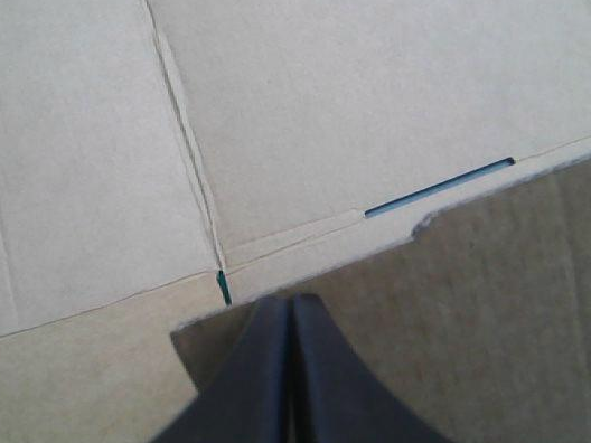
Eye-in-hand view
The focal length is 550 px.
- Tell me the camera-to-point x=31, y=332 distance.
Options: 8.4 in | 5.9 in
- 8.4 in
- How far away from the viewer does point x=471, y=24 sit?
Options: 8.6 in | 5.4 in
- 8.6 in
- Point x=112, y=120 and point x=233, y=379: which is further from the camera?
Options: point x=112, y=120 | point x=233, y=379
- point x=112, y=120
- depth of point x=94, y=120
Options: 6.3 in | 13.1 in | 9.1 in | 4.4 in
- 9.1 in
